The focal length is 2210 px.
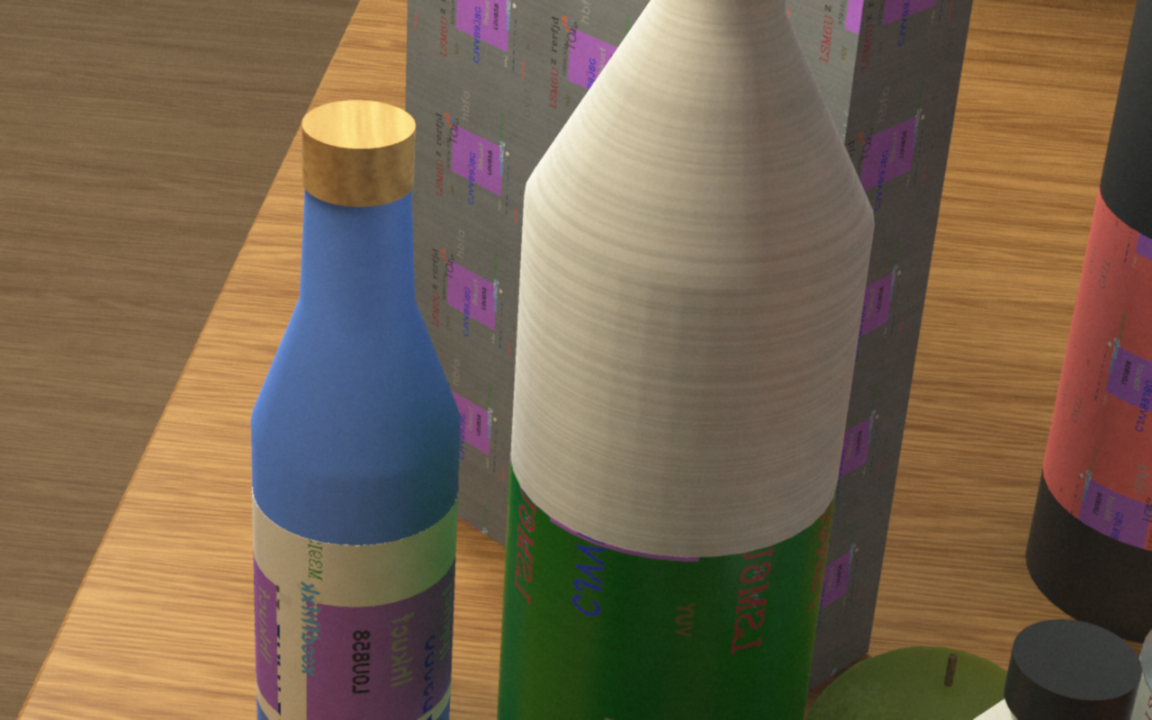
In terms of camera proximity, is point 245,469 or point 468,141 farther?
point 245,469

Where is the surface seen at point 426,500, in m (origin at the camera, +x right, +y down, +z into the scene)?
(-0.042, 0.040, 0.623)

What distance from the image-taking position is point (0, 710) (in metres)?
1.86

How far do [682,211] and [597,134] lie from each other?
0.100 ft

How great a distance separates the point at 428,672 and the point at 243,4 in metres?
2.66

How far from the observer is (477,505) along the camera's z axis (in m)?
0.82

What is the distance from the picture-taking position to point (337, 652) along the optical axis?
25.15 inches

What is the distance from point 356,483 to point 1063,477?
296 mm

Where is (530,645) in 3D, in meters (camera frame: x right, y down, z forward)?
(-0.012, 0.077, 0.594)

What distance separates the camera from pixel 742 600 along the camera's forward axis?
56.7 cm

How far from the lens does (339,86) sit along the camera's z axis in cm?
116.2

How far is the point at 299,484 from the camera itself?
2.010 ft

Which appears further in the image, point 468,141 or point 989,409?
point 989,409

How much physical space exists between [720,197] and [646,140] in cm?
2.2

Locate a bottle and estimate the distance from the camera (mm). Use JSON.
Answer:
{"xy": [355, 450], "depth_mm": 606}

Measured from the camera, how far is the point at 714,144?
51.4 centimetres

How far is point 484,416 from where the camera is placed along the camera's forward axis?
799mm
